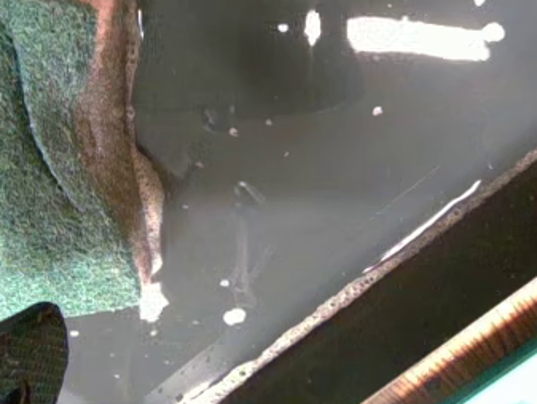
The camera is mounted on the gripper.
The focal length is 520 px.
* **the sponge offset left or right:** left by 72 millimetres
